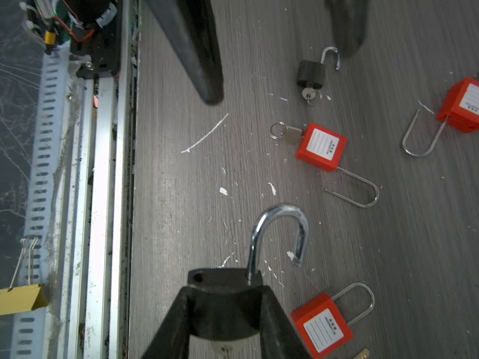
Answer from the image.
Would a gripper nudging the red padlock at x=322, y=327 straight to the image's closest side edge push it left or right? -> right
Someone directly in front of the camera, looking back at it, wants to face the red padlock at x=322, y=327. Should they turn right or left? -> left
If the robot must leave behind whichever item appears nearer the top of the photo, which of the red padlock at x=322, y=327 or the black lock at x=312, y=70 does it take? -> the red padlock
